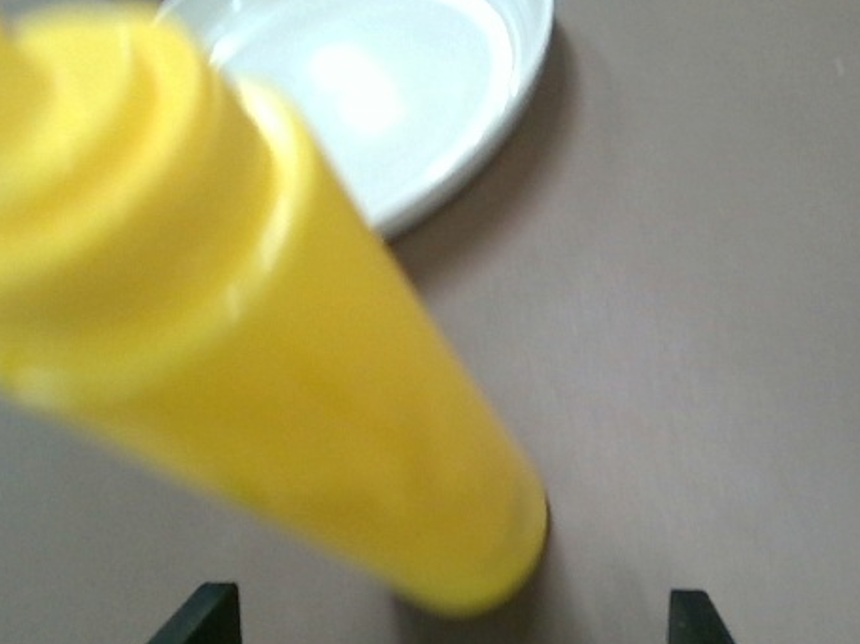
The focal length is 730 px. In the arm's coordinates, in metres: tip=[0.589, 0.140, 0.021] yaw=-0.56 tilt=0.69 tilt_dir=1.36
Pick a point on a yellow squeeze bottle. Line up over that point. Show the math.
Yellow squeeze bottle: at (161, 274)
Spot straight below the gripper: (461, 605)
Offset right in the image ≈ 0.008 m, ignoring height (the point only appears left of the landing spot because of the viewpoint)
Offset up in the image ≈ 0.011 m
Image right, in the arm's axes = (cos(yaw), sin(yaw)) = (cos(-0.56), sin(-0.56)) = (0.847, -0.531)
Image up, in the arm's axes = (-sin(yaw), cos(yaw)) = (0.531, 0.847)
Move = offset right * image right + offset up * image up = 0.008 * (0.847, -0.531) + 0.011 * (0.531, 0.847) = (0.013, 0.005) m
New position = tip + move = (0.589, 0.140) + (0.013, 0.005) = (0.602, 0.145) m
Length of the move = sqrt(0.013^2 + 0.005^2) = 0.014 m
Lined up before the move (within 0.02 m)? 0.014 < 0.02, so yes
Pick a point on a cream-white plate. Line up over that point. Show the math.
Cream-white plate: at (397, 14)
Spot straight below the gripper: (461, 605)
Offset right in the image ≈ -0.040 m
Offset up in the image ≈ 0.248 m
Image right, in the arm's axes = (cos(yaw), sin(yaw)) = (cos(-0.56), sin(-0.56)) = (0.847, -0.531)
Image up, in the arm's axes = (-sin(yaw), cos(yaw)) = (0.531, 0.847)
Move = offset right * image right + offset up * image up = -0.040 * (0.847, -0.531) + 0.248 * (0.531, 0.847) = (0.098, 0.231) m
New position = tip + move = (0.589, 0.140) + (0.098, 0.231) = (0.687, 0.371) m
Length of the move = sqrt(0.098^2 + 0.231^2) = 0.251 m
Lined up before the move (within 0.02 m)? 0.251 >= 0.02, so no
